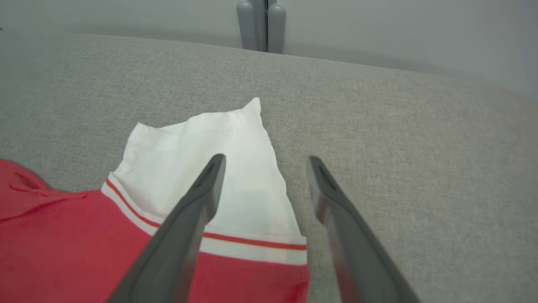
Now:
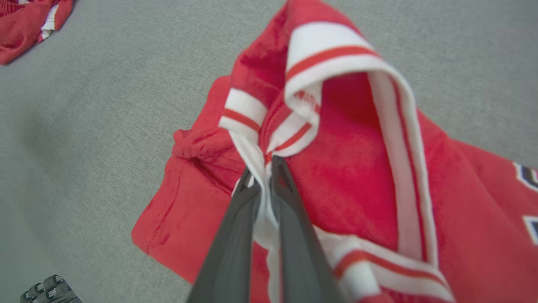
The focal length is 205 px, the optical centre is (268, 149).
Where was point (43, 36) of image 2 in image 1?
out of view
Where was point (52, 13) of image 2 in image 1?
out of view
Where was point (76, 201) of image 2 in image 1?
out of view
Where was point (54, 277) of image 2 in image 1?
out of view
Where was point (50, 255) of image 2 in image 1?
out of view
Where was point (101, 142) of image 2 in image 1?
out of view
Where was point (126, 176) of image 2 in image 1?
out of view
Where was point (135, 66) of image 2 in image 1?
out of view
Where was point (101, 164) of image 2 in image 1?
out of view
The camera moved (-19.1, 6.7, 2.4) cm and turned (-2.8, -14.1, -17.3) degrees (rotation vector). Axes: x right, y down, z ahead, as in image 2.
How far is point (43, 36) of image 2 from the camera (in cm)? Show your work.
In image 1: out of view, so can't triangulate
Depth ≈ 28.3 cm
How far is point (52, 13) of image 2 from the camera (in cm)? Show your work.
In image 1: out of view, so can't triangulate
Depth ≈ 27.9 cm
